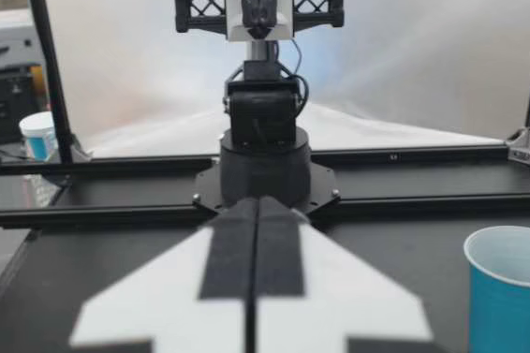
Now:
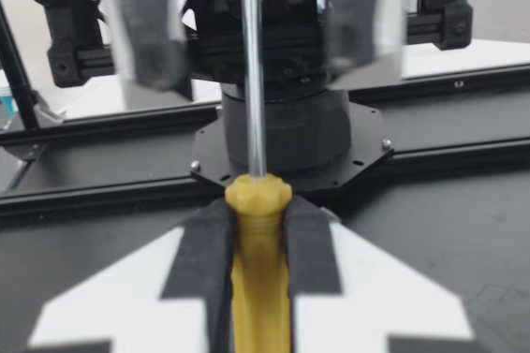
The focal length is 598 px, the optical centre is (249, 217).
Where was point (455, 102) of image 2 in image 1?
[391, 169]
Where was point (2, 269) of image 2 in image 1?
[51, 257]
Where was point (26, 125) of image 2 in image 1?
[62, 160]
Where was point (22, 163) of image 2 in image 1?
[58, 188]
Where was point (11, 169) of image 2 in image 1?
[49, 191]
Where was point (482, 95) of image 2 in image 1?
[411, 166]
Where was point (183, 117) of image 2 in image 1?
[184, 164]
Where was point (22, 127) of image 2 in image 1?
[59, 161]
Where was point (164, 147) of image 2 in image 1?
[169, 184]
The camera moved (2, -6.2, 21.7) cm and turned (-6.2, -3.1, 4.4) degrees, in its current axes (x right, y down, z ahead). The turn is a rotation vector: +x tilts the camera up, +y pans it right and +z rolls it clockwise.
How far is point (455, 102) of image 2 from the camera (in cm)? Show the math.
Same point in image 1: (391, 169)
Lens distortion: small
Corrected for the turn = (391, 169) rotated by (6.2, 3.1, -4.4) degrees = (421, 89)
Shift in x = 421 - 455 = -34 px
Pixels from centre = 421 - 249 = 172 px
Depth = (focal length · move right - pixels from centre · move ahead) / shift = (598 · 2 - 172 · 21.7) / (-34) = (1196 - 3732.4) / (-34) = -2536.4 / (-34) = 74.6 cm
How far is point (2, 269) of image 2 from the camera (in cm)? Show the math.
Same point in image 1: (51, 257)
Lens distortion: small
Corrected for the turn = (51, 257) rotated by (6.2, 3.1, -4.4) degrees = (88, 206)
Shift in x = 88 - 2 = 86 px
Pixels from centre = 88 - 249 = -161 px
Depth = (focal length · move right - pixels from centre · move ahead) / shift = (598 · 2 - (-161) · 21.7) / 86 = (1196 - (-3493.7)) / 86 = 4689.7 / 86 = 54.5 cm
